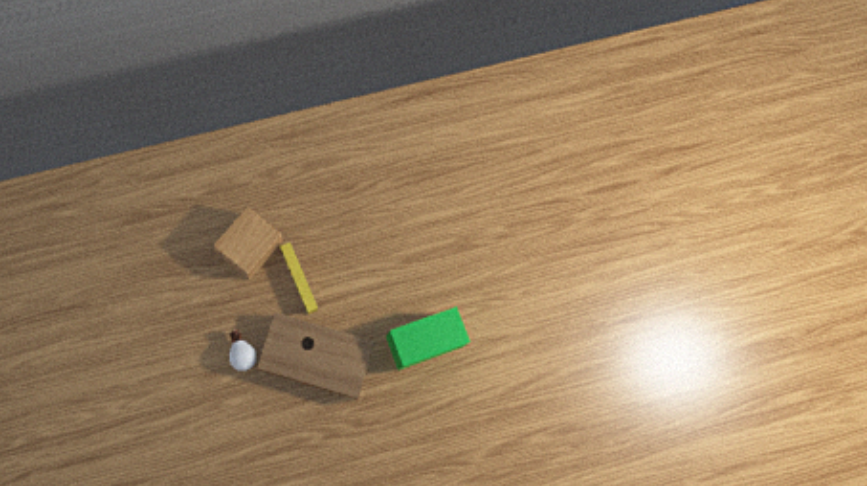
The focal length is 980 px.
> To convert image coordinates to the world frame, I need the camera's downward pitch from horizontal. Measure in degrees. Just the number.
76
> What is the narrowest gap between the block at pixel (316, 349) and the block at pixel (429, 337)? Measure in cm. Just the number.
1.8
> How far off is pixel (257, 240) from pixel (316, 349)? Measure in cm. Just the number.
14.8
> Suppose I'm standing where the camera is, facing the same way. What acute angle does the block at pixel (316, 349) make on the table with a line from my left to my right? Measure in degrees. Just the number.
15
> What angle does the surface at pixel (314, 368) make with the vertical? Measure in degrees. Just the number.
90
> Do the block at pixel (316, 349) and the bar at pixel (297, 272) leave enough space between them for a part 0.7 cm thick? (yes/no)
Yes.
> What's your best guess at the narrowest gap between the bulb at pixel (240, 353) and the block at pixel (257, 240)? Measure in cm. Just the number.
6.3
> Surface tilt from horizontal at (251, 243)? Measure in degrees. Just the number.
0
